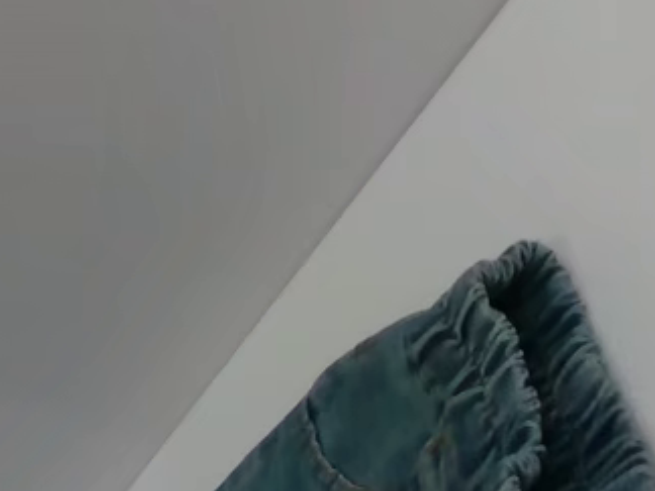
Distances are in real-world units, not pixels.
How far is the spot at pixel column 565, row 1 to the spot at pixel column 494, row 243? 9.1 centimetres.
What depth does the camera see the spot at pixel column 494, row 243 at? 42.2 centimetres.
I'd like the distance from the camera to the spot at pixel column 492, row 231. 42.6 centimetres.
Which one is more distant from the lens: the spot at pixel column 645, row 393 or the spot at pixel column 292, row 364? The spot at pixel column 292, row 364.
